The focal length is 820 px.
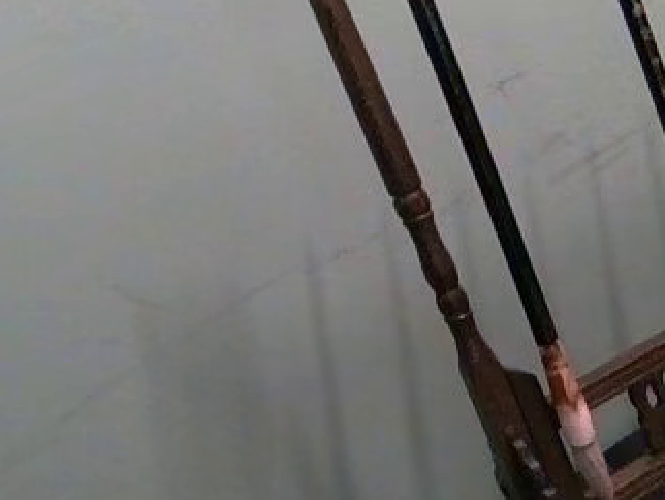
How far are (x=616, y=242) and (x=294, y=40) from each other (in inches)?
7.85

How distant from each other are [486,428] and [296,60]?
0.191 m

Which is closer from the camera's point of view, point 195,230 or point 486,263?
point 195,230

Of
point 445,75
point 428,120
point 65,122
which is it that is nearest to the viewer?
point 445,75

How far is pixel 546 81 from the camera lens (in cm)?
41.1

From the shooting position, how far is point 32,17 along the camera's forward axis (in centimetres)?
35.4

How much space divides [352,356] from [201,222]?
0.321ft

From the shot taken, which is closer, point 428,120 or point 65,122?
point 65,122

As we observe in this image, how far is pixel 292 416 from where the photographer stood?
39.7cm

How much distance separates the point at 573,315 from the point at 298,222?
0.511ft

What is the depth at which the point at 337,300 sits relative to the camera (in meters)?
0.397

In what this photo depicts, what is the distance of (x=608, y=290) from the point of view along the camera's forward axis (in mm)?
429

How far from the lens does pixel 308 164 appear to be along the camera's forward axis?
0.387 meters

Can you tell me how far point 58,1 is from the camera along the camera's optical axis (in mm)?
356

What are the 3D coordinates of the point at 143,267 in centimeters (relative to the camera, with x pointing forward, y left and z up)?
(37.5, 8.5, -0.8)

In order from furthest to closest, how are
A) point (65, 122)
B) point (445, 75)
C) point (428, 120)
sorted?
1. point (428, 120)
2. point (65, 122)
3. point (445, 75)

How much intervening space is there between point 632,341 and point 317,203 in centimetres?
19.2

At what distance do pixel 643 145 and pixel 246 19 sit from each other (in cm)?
21.9

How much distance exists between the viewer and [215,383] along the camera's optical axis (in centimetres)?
38.7

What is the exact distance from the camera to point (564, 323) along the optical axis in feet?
1.393

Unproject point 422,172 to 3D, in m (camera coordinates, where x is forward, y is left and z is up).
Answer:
(0.400, -0.045, 0.038)

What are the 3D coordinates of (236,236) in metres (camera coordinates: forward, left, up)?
(0.383, 0.044, 0.006)

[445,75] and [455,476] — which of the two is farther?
[455,476]
